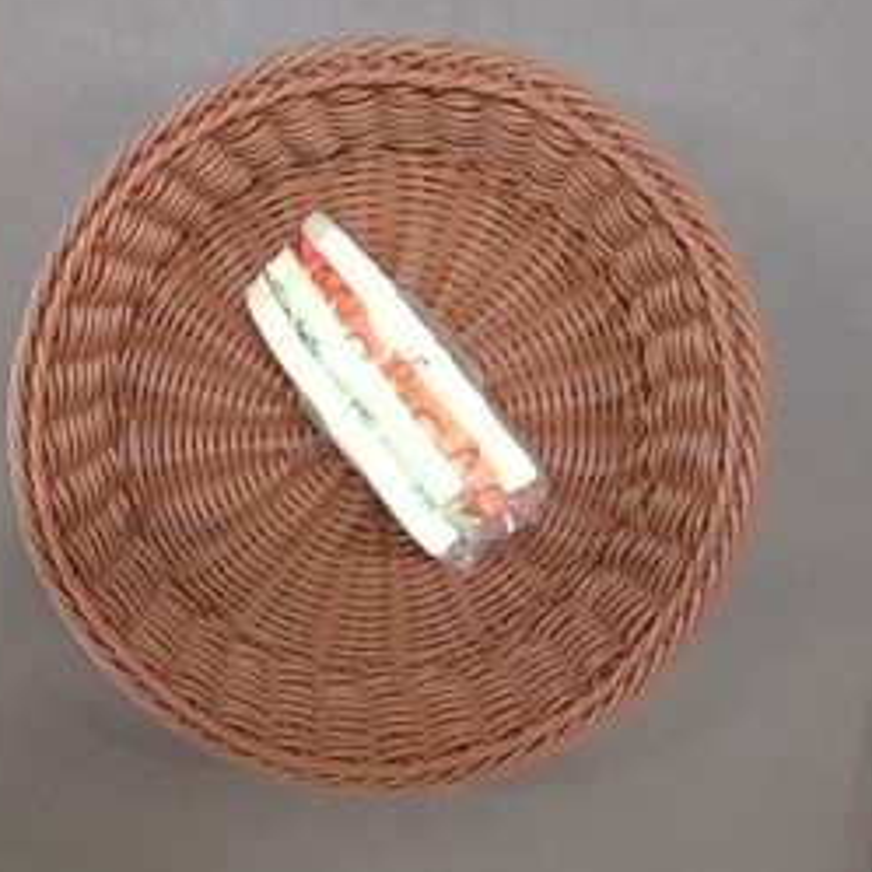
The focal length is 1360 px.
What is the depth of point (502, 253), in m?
0.545
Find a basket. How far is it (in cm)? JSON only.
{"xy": [162, 593], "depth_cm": 58.5}
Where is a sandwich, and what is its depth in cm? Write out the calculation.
Location: (393, 393)
Edge pixels: (333, 435), (446, 346)
Apparent span = sqrt((446 - 333)^2 + (435 - 346)^2) = 144 px
Actual span ≈ 5.0 cm
Distance from the camera = focal length * actual span / apparent span = 1360 * 5.0 / 144 = 47.2 cm
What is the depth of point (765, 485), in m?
0.576
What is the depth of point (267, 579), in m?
0.588
